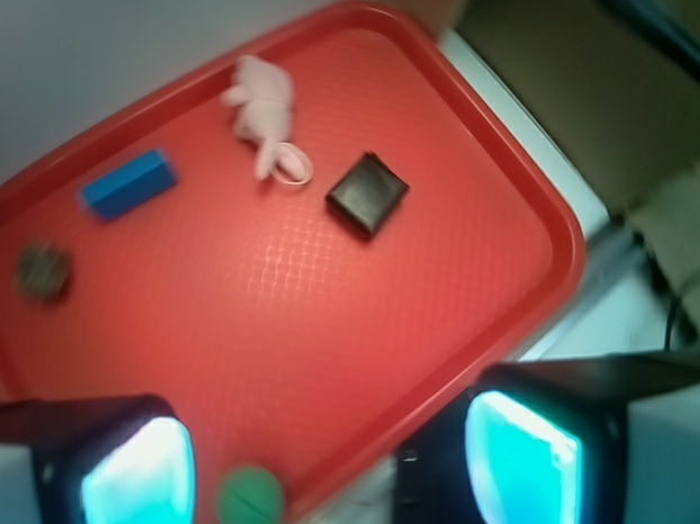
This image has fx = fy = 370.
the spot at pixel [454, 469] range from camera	26 centimetres
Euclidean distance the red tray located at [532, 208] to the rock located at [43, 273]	39 centimetres
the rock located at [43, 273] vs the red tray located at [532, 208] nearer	the rock
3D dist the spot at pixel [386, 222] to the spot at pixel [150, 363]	21 centimetres
